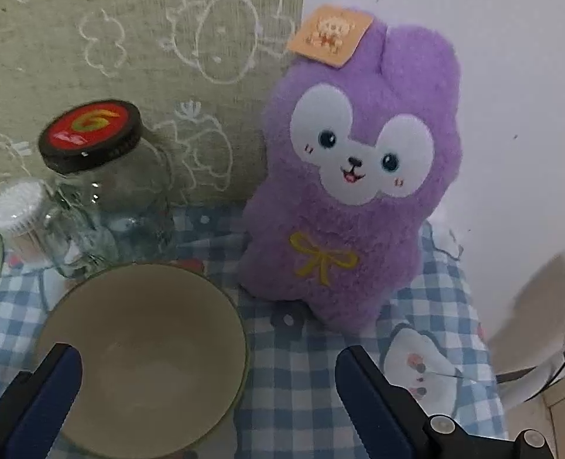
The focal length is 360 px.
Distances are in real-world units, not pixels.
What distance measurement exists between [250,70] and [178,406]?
235mm

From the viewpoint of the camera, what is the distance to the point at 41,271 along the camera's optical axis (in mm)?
275

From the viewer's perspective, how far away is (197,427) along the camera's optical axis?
0.520ft

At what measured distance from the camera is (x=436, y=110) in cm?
20.1

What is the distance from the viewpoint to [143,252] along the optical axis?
25.8cm

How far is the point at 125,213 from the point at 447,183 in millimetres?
216

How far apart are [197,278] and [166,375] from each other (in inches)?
2.60

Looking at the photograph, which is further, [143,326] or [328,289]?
[328,289]

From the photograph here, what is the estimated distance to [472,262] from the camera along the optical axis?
444 mm

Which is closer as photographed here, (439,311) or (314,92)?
(314,92)

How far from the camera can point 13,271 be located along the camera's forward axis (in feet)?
0.901

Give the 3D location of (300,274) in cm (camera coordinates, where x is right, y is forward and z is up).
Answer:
(1.2, 23.9, -2.9)

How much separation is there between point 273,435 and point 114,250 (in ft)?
0.567

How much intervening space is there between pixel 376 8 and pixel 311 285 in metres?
0.203

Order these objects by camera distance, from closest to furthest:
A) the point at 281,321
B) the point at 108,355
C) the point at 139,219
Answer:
1. the point at 108,355
2. the point at 139,219
3. the point at 281,321

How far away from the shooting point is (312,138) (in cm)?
21.3

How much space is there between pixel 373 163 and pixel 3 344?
1.032 feet

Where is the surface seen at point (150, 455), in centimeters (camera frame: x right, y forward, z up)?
(-5.9, 14.0, -10.9)

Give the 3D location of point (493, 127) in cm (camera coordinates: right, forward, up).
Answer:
(20.7, 29.4, 9.7)

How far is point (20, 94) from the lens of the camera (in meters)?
0.229

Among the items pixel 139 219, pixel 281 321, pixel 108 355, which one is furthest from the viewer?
pixel 281 321

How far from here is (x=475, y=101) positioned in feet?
0.903

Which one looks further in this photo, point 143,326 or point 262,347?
point 262,347
